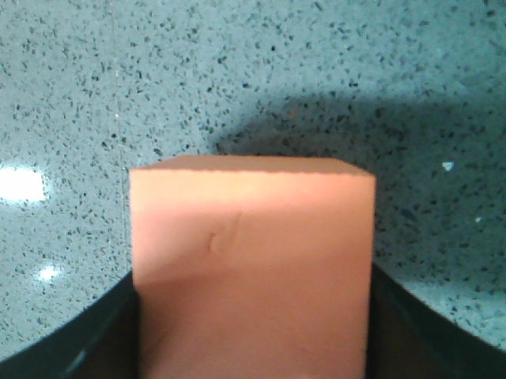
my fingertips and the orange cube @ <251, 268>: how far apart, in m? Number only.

0.023

